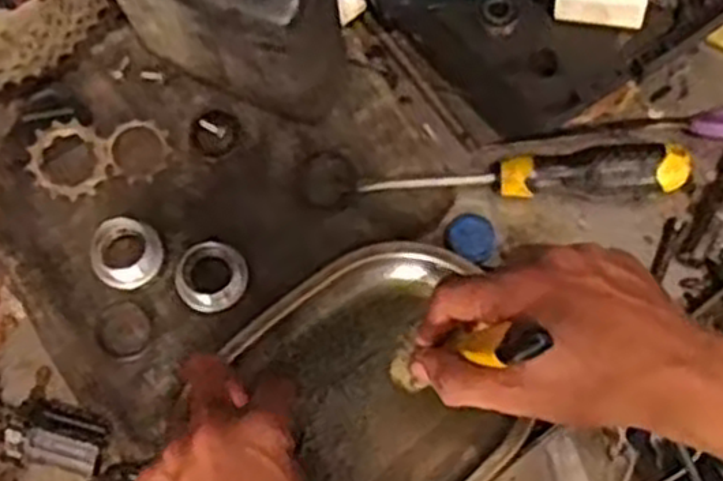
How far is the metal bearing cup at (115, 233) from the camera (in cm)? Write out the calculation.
Edges: (89, 253), (165, 253)
True span across the view ≈ 4.6 cm
Span in pixels = 165 − 89 = 76 px
Focal length ≈ 950 px
Depth = focal length × true span ÷ span in pixels = 950 × 4.6 ÷ 76 = 57.5 cm
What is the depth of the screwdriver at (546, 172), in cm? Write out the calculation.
Edges: (360, 184), (690, 182)
True span across the view ≈ 20.2 cm
Span in pixels = √((690 − 360)² + (184 − 182)²) = 330 px
Depth = focal length × true span ÷ span in pixels = 950 × 20.2 ÷ 330 = 58.2 cm
